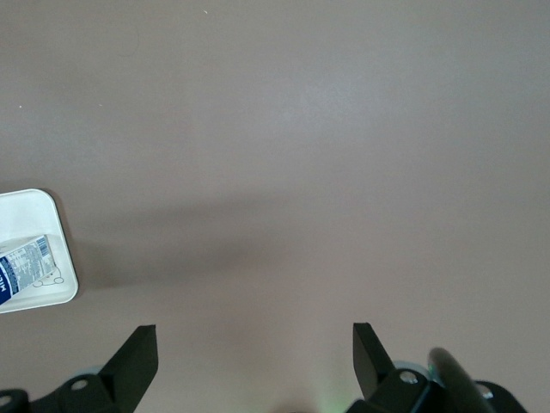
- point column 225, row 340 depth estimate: 65.8 centimetres.
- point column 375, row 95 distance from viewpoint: 57.1 centimetres.
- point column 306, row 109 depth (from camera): 57.5 centimetres.
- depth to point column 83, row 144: 58.4 centimetres.
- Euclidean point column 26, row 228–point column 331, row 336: 61.2 centimetres.
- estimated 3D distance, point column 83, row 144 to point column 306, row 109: 39.7 centimetres.
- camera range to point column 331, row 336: 65.8 centimetres.
